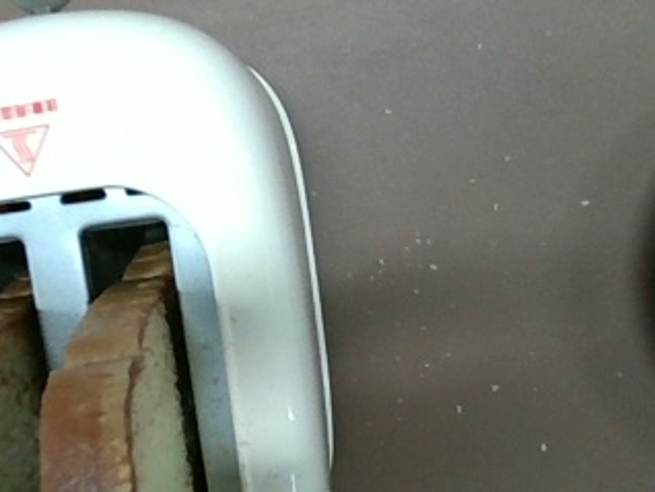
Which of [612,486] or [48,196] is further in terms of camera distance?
[612,486]

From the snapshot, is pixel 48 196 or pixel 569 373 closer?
pixel 48 196

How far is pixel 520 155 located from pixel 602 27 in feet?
0.22

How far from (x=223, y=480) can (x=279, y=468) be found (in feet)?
0.05

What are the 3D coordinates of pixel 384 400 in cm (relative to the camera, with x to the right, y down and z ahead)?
(2.6, 7.3, 38.9)

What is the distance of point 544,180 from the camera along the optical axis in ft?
1.24

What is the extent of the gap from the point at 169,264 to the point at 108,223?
0.076ft

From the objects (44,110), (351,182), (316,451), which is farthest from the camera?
(351,182)

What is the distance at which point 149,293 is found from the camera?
215mm

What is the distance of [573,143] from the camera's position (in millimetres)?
377

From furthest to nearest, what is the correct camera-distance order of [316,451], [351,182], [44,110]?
[351,182], [316,451], [44,110]

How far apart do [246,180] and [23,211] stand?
6.3 cm

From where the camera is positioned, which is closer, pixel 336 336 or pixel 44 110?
pixel 44 110

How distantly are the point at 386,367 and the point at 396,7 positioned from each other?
167mm

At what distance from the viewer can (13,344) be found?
209 mm

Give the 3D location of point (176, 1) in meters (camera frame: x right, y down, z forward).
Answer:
(-0.071, -0.114, 0.363)

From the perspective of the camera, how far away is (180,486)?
0.20 meters

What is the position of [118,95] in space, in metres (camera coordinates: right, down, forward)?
(-0.056, -0.040, 0.208)

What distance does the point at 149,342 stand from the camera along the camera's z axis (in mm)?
195

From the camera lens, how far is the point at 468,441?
0.39 meters

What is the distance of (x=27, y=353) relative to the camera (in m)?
0.22

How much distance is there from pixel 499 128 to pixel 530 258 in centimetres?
6.1

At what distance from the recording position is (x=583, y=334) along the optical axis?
1.272ft
